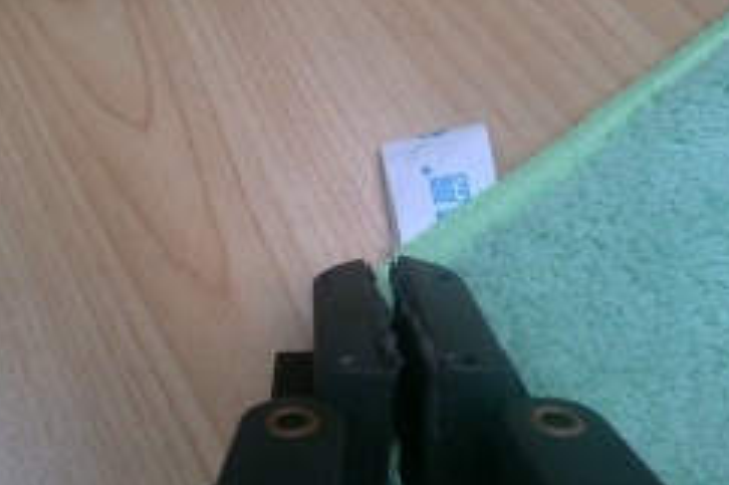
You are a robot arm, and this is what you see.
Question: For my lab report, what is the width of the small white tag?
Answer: 21 millimetres

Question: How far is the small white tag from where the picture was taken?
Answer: 129 millimetres

